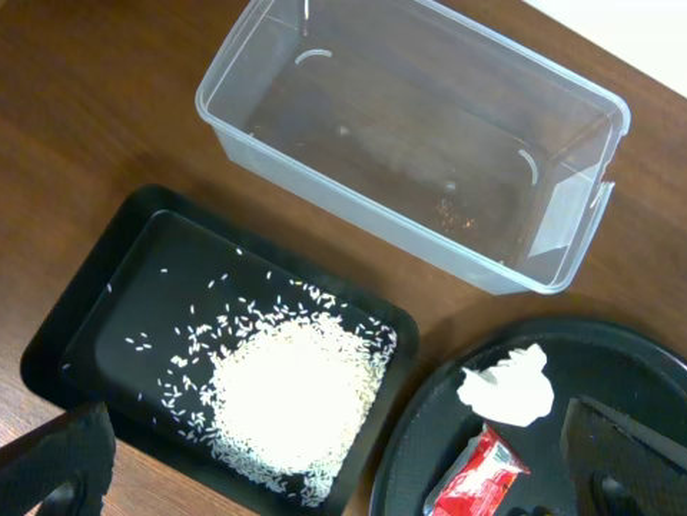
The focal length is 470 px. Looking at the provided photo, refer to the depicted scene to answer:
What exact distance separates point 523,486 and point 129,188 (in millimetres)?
441

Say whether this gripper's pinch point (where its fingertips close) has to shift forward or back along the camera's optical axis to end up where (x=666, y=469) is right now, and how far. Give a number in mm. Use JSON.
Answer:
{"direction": "back", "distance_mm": 29}

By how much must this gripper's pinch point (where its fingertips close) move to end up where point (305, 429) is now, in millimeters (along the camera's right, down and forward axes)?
(-31, 110, 297)

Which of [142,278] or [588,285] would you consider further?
[588,285]

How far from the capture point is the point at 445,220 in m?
0.45

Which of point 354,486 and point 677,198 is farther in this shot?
point 677,198

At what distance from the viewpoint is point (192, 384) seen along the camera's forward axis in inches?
15.40

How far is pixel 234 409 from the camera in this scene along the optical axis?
39.0cm

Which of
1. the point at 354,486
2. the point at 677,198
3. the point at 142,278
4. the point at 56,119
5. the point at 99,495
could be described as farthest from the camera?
the point at 677,198

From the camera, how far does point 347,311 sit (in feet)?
1.37

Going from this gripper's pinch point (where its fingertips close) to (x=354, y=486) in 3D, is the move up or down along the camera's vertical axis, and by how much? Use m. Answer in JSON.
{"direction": "down", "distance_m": 0.149}

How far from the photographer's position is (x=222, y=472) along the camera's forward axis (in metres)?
0.38

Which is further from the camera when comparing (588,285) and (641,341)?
(588,285)

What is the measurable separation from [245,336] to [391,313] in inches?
5.07

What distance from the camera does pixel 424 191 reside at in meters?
0.46

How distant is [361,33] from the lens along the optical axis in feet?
1.46

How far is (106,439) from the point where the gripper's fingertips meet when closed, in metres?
0.05

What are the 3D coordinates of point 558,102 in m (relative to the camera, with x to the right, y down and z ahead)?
(0.192, -0.139, 0.413)

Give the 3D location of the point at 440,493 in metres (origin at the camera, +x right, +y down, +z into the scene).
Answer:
(0.080, 0.194, 0.381)

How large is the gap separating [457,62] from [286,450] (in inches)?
14.72

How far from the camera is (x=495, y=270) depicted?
352mm

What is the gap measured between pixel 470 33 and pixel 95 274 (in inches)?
14.58

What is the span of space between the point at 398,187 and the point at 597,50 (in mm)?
289

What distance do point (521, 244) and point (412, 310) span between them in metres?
0.12

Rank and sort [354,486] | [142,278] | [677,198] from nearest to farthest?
[354,486]
[142,278]
[677,198]

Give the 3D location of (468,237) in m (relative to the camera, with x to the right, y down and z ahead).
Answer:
(0.121, -0.020, 0.449)

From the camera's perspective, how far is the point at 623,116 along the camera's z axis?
1.234 ft
